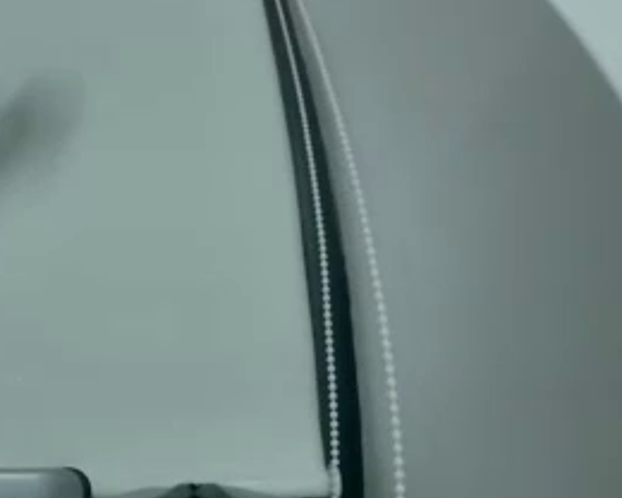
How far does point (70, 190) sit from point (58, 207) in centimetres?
1.8

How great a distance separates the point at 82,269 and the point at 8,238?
2.98 inches

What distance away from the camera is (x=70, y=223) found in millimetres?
237

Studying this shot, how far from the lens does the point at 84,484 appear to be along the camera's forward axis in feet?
0.32

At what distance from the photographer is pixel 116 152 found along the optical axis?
0.27 meters

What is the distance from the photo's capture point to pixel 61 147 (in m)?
0.26

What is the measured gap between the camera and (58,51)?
12.30 inches

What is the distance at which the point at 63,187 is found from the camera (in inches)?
9.77

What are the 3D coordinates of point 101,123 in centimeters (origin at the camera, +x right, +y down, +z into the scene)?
(-17.9, -12.0, 28.2)

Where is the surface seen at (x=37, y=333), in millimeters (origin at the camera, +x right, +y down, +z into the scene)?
(-188, 56, 198)

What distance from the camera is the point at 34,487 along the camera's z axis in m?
0.08

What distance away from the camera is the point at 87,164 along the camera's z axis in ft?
0.86

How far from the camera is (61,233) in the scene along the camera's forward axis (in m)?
0.23

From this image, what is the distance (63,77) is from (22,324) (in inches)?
10.14

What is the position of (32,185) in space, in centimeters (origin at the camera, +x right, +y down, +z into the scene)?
(-22.6, -6.2, 24.3)
